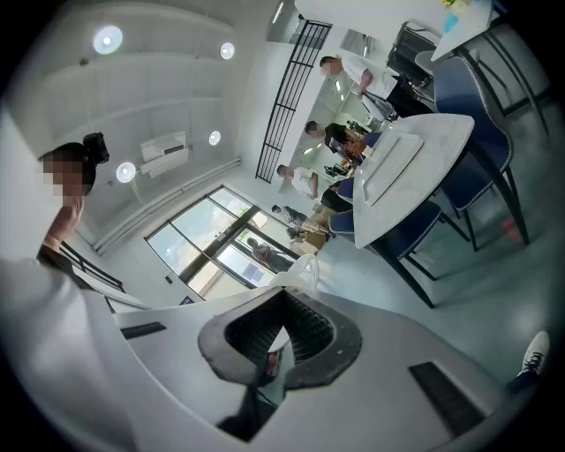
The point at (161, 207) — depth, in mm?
about 3182mm

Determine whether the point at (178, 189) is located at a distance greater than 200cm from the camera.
yes

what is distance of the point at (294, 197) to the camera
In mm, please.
about 5399mm

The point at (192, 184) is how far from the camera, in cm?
about 387.0cm

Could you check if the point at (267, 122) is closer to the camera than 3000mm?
no

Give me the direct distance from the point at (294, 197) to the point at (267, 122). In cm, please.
about 296.1cm

